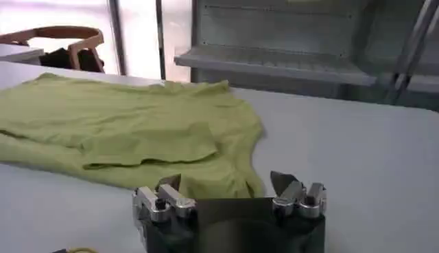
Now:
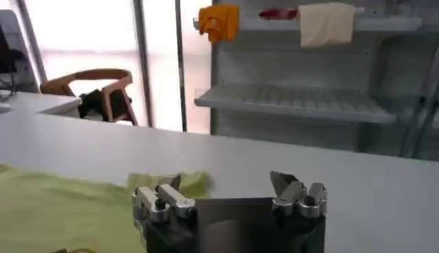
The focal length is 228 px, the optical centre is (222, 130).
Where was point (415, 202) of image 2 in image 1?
[402, 139]
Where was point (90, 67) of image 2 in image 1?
[52, 24]
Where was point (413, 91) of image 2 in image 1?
[392, 56]
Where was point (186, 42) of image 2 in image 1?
out of view
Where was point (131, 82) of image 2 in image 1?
[102, 41]
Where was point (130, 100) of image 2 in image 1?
[102, 61]
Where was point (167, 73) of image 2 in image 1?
[142, 33]
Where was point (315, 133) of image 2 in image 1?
hidden
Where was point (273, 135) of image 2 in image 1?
hidden
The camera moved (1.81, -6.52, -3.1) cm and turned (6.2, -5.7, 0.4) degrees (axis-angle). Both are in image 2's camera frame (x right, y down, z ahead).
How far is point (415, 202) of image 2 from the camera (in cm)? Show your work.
In image 1: (402, 139)
Lens distortion: small
With the camera's turn undone = (402, 139) rotated by (-6.2, 5.7, -0.4) degrees = (445, 164)
Disparity in y = 164 - 202 = -38 px
Pixels from centre = 164 - 130 = 34 px
Depth = (focal length · move down - pixels from centre · move ahead) / disparity = (228 · (-6.52) - 34 · (-3.1)) / (-38) = (-1486.56 - (-105.4)) / (-38) = -1381.16 / (-38) = 36.3 cm
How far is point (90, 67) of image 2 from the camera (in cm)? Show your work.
In image 1: (52, 24)
Lens distortion: small
With the camera's turn undone = (52, 24) rotated by (-6.2, 5.7, -0.4) degrees = (90, 59)
Disparity in y = 59 - 67 = -8 px, too small to triangulate
Depth ≈ 205.9 cm
